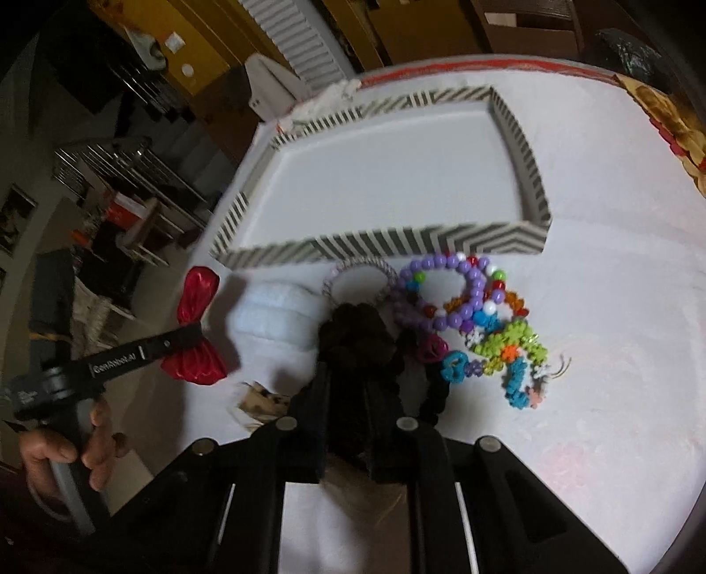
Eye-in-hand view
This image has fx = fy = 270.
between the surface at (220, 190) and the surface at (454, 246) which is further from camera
surface at (220, 190)

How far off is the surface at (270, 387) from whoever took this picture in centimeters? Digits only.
21.9

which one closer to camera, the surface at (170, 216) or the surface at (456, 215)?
surface at (456, 215)

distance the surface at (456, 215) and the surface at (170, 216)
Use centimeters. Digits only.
268.2

